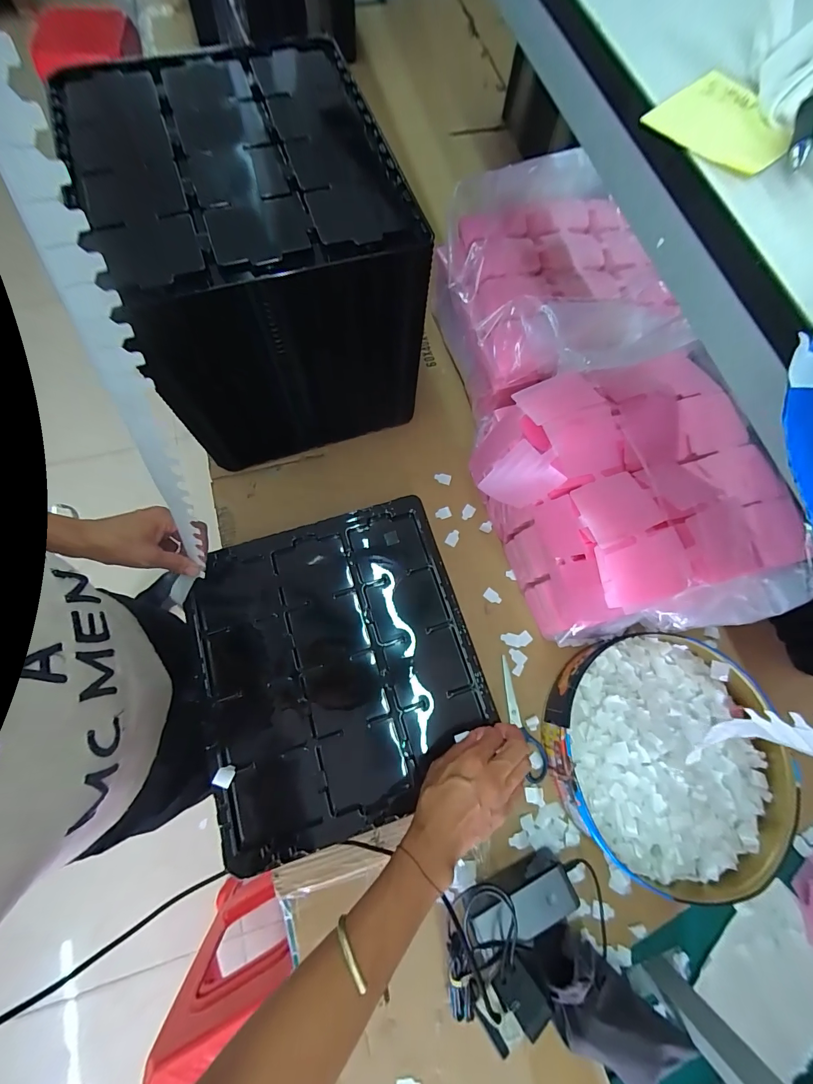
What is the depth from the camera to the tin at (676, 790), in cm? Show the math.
Edge pixels: (671, 635), (671, 900)
Real span across the view ≈ 36.1 cm
Span in pixels = 900 − 635 = 265 px
Focal length ≈ 390 px
Depth = focal length × real span ÷ span in pixels = 390 × 36.1 ÷ 265 = 53.1 cm
